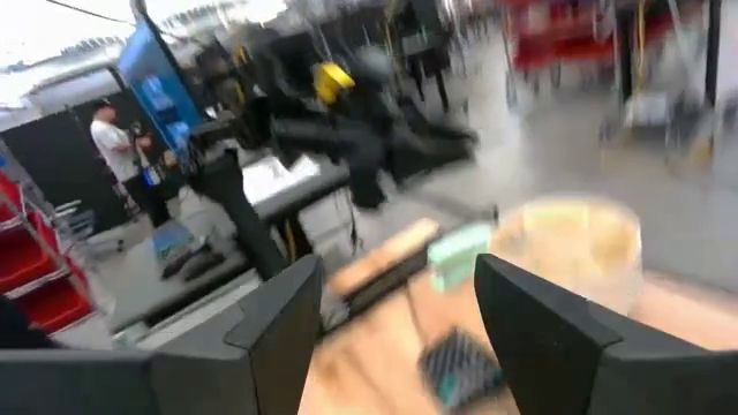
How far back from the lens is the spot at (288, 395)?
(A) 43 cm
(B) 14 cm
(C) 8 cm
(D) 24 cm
C
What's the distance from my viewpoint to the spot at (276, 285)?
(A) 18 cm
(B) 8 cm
B
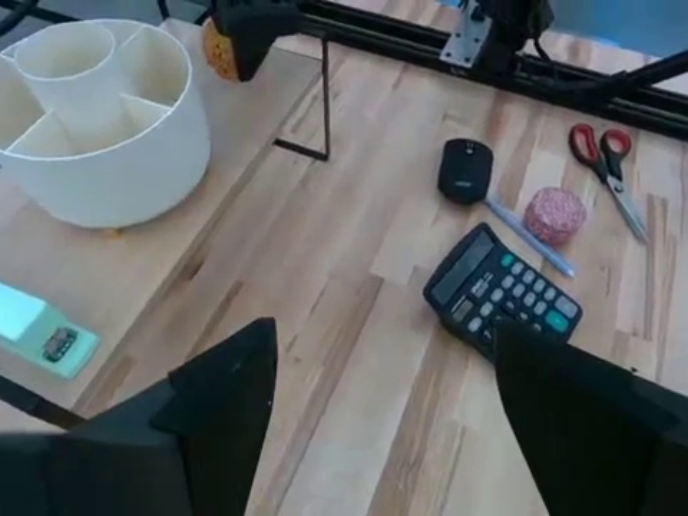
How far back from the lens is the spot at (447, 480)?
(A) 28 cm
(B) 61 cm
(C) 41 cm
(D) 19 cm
C
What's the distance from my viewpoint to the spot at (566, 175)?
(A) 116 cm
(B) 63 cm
B
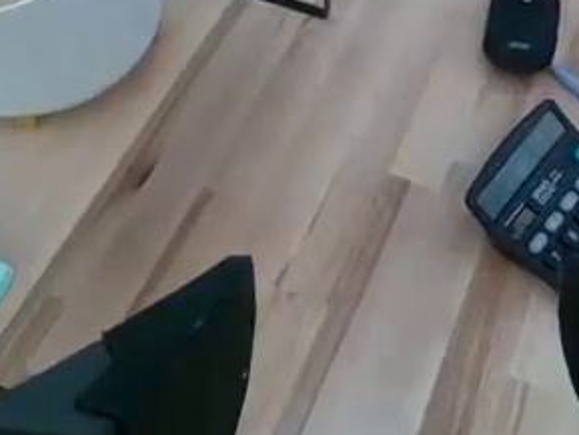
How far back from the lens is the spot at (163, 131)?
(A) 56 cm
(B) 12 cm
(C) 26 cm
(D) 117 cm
A
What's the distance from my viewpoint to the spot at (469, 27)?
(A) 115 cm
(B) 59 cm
B
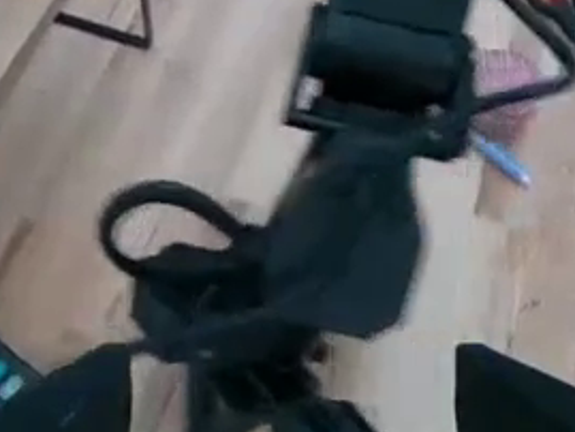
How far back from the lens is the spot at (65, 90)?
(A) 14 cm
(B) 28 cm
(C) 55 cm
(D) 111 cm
C
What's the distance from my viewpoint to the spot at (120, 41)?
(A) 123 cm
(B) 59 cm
B
